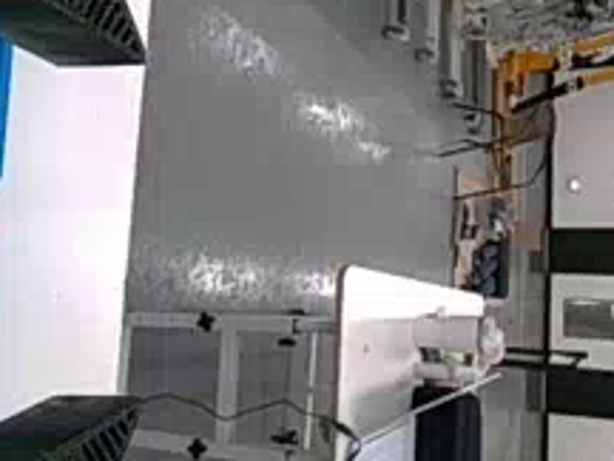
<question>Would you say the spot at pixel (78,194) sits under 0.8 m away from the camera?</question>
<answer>yes</answer>
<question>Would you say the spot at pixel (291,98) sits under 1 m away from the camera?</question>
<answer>no</answer>
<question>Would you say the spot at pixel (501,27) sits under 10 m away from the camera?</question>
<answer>yes</answer>
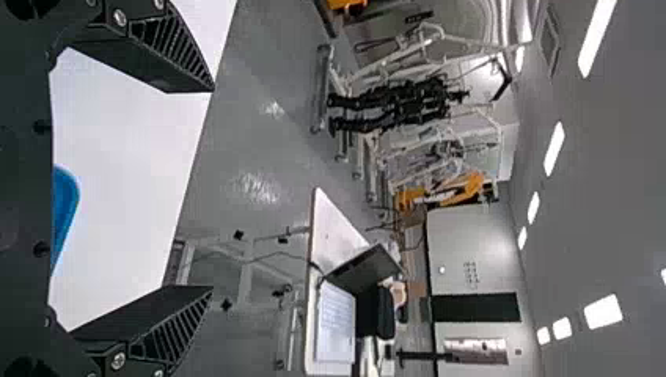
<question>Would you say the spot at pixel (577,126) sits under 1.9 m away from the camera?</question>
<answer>no</answer>
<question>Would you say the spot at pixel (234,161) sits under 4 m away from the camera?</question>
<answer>yes</answer>
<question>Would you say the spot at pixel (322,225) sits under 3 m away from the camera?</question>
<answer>yes</answer>
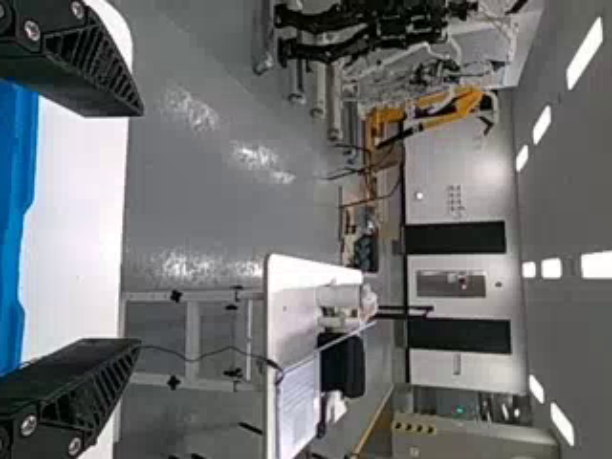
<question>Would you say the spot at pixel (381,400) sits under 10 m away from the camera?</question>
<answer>yes</answer>
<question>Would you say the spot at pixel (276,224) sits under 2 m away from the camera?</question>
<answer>no</answer>
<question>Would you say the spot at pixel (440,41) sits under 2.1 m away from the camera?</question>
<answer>no</answer>
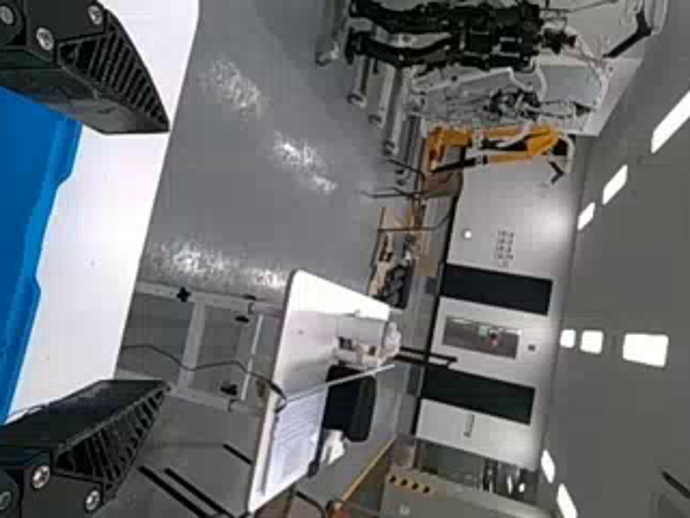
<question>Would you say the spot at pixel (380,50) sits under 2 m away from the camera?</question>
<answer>no</answer>
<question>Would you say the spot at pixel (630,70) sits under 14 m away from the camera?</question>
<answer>yes</answer>
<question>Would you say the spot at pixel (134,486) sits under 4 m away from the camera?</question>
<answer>yes</answer>
